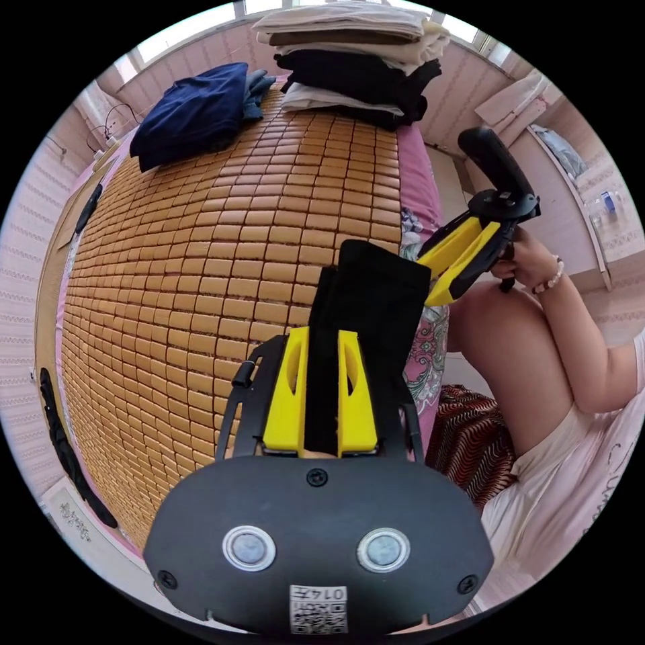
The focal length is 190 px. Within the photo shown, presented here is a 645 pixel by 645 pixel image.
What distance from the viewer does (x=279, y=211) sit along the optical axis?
0.240 metres

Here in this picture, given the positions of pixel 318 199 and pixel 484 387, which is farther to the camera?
pixel 484 387

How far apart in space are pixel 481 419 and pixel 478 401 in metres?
0.174

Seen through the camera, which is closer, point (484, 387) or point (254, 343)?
point (254, 343)

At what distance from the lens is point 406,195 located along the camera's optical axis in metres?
0.248

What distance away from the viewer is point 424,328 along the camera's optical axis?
242mm

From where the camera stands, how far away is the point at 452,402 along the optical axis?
63.1 centimetres

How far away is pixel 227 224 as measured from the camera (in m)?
0.240

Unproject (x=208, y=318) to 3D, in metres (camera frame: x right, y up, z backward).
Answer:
(-0.159, 0.015, -0.231)

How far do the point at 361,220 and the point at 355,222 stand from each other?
1.2 centimetres

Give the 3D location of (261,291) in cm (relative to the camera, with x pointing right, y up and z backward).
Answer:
(-8.1, 4.8, -23.4)

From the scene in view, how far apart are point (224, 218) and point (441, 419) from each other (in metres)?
0.834

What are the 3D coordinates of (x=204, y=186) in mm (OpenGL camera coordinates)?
(-218, 260, -244)

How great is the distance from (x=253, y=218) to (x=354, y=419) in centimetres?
28.6

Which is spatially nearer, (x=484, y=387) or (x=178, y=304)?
(x=178, y=304)

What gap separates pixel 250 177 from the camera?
24.5 cm

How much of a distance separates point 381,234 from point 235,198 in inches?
9.31

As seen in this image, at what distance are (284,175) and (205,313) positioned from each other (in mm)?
252

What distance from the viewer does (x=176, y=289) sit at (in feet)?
0.773

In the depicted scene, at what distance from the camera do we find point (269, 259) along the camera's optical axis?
23.7 cm

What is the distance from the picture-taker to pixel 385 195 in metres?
0.246
